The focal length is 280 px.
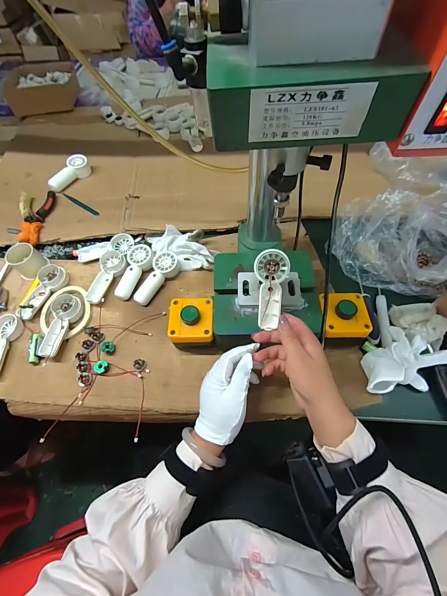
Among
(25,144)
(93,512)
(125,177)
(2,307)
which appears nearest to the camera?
(93,512)

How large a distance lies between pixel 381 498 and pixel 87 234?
0.640 m

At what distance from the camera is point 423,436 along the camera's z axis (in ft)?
3.378

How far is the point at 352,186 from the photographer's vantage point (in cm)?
67.4

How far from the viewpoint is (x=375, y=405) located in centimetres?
40.5

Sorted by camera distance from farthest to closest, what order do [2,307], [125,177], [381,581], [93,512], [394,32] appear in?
[125,177] → [2,307] → [93,512] → [381,581] → [394,32]

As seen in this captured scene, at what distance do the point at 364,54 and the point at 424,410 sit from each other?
44.0cm

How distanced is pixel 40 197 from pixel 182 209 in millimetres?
351

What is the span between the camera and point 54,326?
18.98 inches

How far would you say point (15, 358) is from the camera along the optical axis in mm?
474

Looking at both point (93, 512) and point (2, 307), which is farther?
point (2, 307)

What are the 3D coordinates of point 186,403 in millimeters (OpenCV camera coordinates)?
(-55, 159, 428)

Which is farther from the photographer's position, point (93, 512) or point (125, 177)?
point (125, 177)

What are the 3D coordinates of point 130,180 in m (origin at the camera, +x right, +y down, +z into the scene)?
(-0.227, -0.287, 0.690)

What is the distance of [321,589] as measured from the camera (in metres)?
0.246

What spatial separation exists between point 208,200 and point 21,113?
692 mm

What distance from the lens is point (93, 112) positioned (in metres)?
0.866

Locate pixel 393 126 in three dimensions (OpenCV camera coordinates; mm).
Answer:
(107, -107, 177)

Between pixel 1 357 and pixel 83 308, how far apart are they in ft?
0.490

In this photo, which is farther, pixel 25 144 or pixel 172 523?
pixel 25 144

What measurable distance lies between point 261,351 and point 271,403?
0.097 meters

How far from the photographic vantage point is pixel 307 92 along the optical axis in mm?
158

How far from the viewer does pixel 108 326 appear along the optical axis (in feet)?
1.623
